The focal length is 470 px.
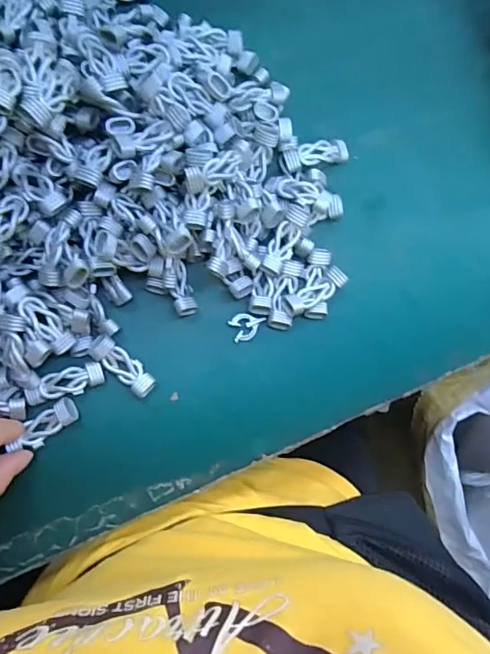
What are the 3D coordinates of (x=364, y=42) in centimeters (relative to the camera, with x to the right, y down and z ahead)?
(8.6, -20.5, 33.7)

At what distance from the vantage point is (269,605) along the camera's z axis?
0.606ft

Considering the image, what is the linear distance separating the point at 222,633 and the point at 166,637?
22 mm

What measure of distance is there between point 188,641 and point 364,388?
0.187 meters

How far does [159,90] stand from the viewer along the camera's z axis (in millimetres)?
263

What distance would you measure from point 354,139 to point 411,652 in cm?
29.6

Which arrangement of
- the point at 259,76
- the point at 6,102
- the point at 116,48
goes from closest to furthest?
the point at 6,102 < the point at 116,48 < the point at 259,76

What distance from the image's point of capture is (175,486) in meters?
0.294

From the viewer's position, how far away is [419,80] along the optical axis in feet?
1.111

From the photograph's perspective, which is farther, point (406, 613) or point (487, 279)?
point (487, 279)

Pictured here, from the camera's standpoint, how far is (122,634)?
178mm

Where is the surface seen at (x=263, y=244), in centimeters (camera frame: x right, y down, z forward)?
(1.2, -5.4, 30.5)

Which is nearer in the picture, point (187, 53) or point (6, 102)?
point (6, 102)

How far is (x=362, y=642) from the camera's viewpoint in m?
0.163

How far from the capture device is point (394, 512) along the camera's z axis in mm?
361

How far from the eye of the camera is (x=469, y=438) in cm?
75.4

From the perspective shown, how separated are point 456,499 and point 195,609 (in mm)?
406

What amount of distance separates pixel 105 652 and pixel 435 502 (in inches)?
17.87

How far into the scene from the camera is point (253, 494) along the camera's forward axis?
1.108 ft

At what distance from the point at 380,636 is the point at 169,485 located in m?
0.160

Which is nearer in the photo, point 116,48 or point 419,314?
point 116,48

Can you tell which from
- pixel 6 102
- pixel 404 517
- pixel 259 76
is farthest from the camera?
pixel 404 517

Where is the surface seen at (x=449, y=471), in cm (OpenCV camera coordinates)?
(21.4, 15.1, 48.8)
